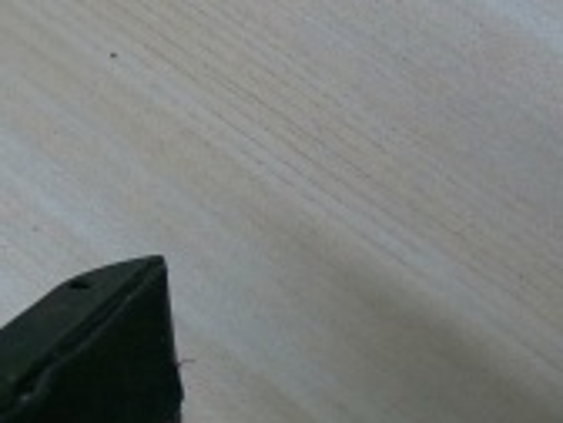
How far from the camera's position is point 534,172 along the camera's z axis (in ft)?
0.418

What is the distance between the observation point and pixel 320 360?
0.430 feet

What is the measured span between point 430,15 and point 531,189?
0.039 meters

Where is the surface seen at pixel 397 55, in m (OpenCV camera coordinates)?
(0.022, -0.030, 0.138)

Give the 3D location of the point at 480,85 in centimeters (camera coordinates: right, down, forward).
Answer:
(3.7, -2.4, 13.3)

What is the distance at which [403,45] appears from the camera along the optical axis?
138mm

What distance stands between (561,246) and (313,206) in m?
0.046

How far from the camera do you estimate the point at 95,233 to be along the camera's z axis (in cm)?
14.6

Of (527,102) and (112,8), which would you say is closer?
(527,102)

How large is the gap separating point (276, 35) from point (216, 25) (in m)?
0.012

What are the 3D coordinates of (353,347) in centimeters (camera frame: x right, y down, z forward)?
(1.3, 2.4, 13.0)

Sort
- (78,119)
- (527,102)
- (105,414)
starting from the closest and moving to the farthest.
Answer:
(105,414) → (527,102) → (78,119)

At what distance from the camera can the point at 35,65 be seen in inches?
6.12

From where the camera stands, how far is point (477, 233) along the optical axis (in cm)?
12.8

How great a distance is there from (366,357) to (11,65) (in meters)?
0.090

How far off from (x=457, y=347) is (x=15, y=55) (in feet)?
0.337

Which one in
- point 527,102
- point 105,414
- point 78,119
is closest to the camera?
point 105,414

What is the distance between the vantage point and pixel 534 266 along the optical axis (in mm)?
124

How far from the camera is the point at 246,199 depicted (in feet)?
0.459

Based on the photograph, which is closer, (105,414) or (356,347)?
(105,414)

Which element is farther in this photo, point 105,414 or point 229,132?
point 229,132

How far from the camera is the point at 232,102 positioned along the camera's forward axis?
14.4cm
